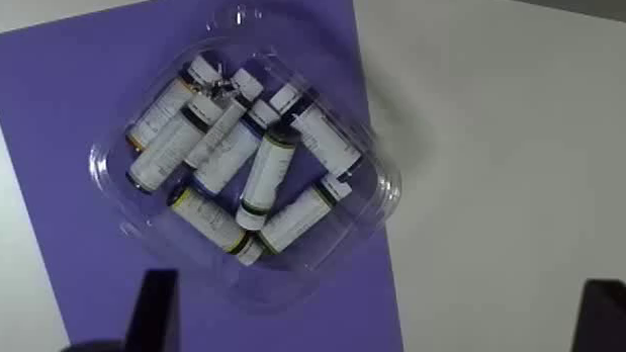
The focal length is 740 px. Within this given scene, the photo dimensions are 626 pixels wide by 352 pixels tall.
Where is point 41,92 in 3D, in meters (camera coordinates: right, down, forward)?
(-0.187, -0.058, 0.501)

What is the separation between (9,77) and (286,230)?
0.219 metres

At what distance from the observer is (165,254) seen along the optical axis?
0.547 m

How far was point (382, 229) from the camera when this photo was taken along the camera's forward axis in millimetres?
580

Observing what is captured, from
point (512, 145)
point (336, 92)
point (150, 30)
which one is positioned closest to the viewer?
point (150, 30)

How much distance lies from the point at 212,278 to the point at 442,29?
0.248 m

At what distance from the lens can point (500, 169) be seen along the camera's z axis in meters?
0.585

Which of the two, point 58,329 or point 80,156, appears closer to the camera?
point 80,156

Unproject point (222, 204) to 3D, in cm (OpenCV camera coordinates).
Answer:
(-6.6, 2.1, 53.7)

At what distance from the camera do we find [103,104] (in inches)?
20.12

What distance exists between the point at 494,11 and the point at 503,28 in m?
0.015

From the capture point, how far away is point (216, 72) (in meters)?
0.499

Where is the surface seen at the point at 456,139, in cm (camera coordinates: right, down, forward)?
(10.6, -2.7, 57.1)

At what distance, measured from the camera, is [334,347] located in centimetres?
60.4

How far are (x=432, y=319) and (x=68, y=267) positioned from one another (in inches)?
11.58

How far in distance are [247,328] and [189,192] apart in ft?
0.437

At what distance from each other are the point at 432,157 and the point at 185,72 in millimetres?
197

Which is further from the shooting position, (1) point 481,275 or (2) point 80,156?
(1) point 481,275

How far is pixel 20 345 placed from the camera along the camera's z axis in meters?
0.553

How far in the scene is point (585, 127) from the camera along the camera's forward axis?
1.934ft

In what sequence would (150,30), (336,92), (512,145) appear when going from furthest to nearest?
(512,145)
(336,92)
(150,30)

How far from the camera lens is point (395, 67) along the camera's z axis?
54.6 centimetres

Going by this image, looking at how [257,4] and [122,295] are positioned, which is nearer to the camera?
[257,4]
